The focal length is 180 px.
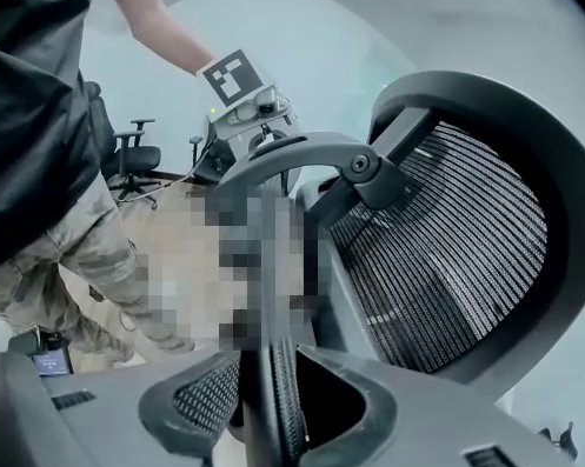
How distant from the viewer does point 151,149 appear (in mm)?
1408

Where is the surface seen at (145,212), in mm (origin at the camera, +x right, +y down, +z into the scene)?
(-1388, -242, 1365)

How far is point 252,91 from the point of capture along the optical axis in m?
0.179

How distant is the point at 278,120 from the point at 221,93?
0.079 m

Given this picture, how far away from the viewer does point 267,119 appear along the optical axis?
0.216 m

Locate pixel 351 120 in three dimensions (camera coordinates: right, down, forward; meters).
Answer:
(0.730, -1.368, 1.987)

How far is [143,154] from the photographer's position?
51.19 inches

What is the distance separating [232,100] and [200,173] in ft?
4.942

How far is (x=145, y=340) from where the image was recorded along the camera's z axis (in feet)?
2.249

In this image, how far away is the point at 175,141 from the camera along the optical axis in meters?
1.641

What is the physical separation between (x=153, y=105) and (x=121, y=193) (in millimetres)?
999

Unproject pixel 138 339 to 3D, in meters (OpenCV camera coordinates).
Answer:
(-0.864, 0.586, 0.670)

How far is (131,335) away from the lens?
2.172 ft

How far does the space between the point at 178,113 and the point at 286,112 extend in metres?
2.059

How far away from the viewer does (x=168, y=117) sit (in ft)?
4.824

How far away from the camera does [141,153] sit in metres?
1.302
